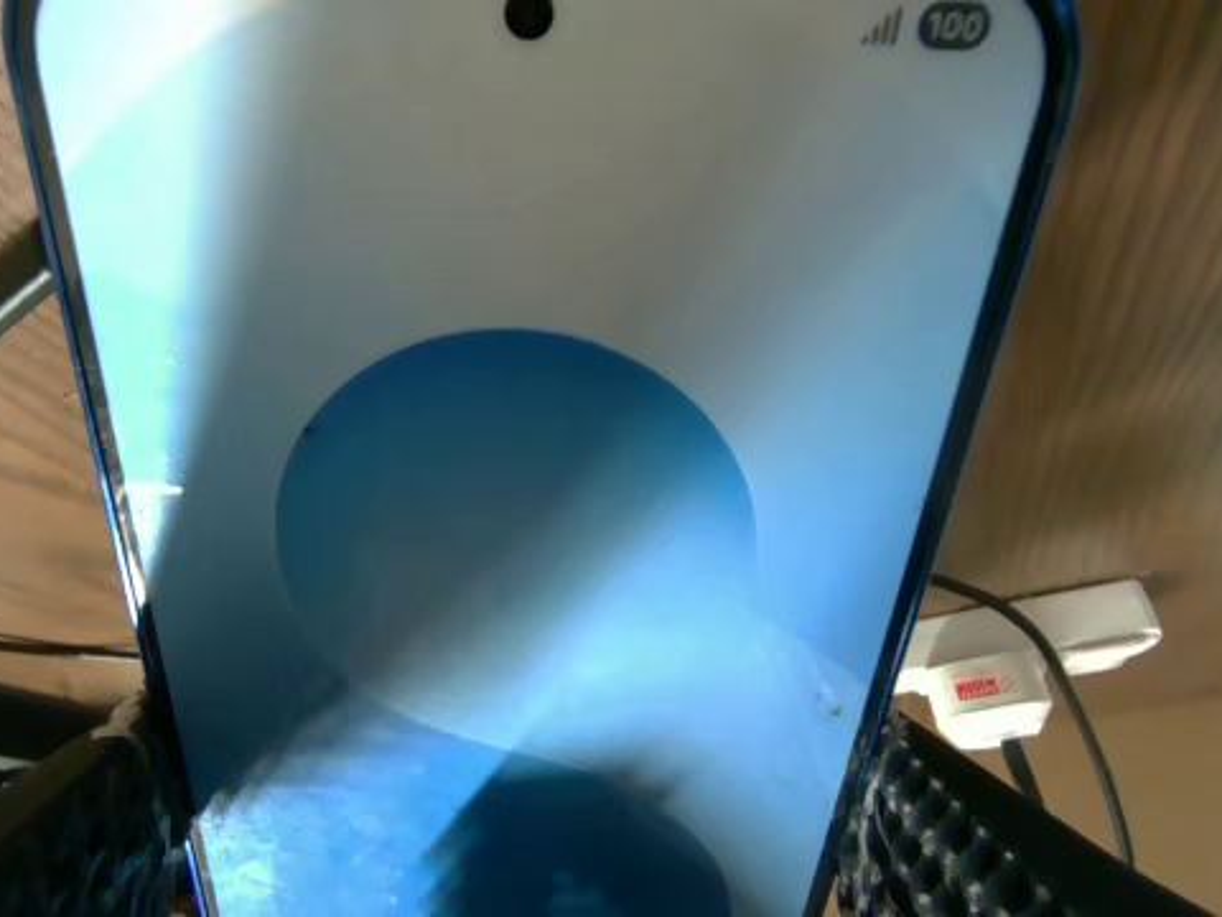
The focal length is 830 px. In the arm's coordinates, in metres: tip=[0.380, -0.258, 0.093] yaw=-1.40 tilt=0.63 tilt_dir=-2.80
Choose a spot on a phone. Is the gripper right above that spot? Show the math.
Phone: pixel (538, 271)
Spot straight below the gripper: (510, 752)
Error right in the image ≈ 0.005 m
Error up in the image ≈ 0.049 m
Image right, in the arm's axes = (cos(yaw), sin(yaw)) = (cos(-1.40), sin(-1.40)) = (0.170, -0.985)
Image up, in the arm's axes = (-sin(yaw), cos(yaw)) = (0.985, 0.170)
Move = error right · image right + error up · image up = 0.005 · (0.170, -0.985) + 0.049 · (0.985, 0.170) = (0.049, 0.003) m
Target = tip + move = (0.380, -0.258) + (0.049, 0.003) = (0.429, -0.255) m
Length of the move = √(0.049² + 0.003²) = 0.049 m
Lined up (within 0.02 m)? 0.049 ≥ 0.02, so no
